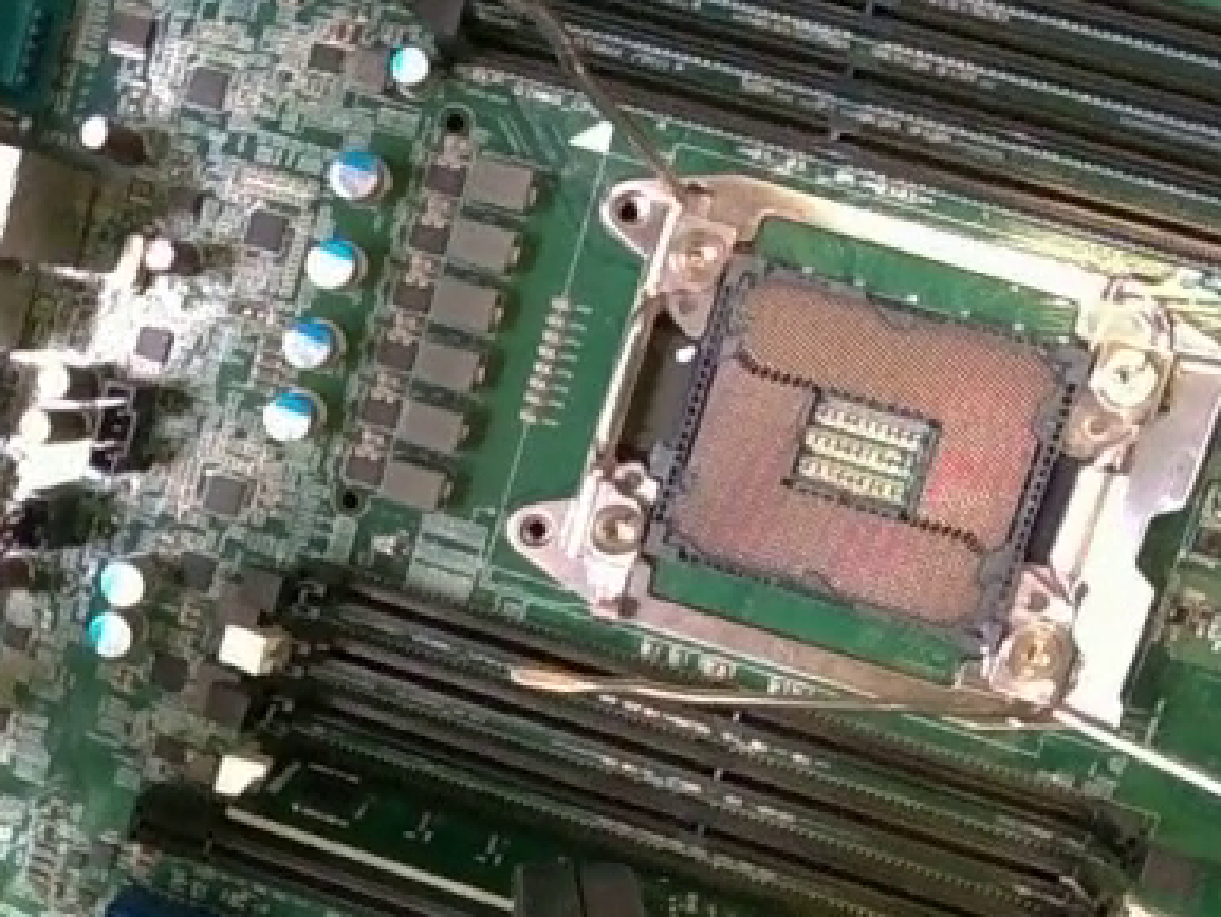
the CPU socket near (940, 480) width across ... 8.5 centimetres.
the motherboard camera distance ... 20.5 centimetres.
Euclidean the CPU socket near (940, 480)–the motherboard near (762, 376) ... 3.3 centimetres.
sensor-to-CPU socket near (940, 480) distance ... 20.3 centimetres.
